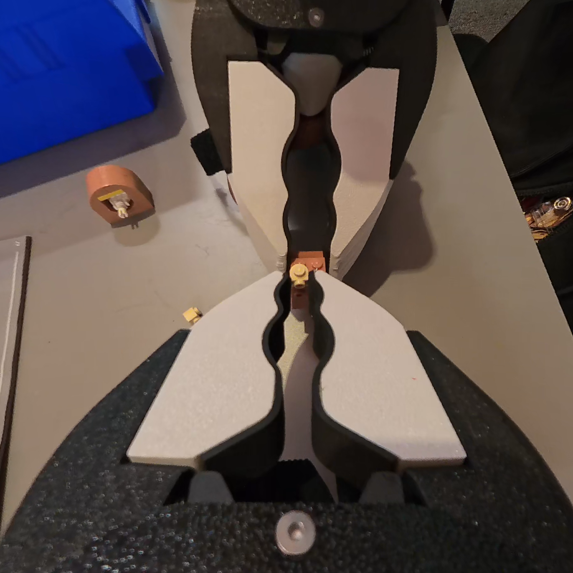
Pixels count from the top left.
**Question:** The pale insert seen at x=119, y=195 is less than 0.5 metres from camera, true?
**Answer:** yes

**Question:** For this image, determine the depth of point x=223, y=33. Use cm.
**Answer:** 13.4 centimetres

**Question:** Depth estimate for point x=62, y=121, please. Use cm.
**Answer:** 25.7 centimetres

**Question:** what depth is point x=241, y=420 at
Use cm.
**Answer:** 6.9 centimetres

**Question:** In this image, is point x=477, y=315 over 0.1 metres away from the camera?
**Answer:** yes

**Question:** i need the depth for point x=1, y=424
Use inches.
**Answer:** 7.6 inches

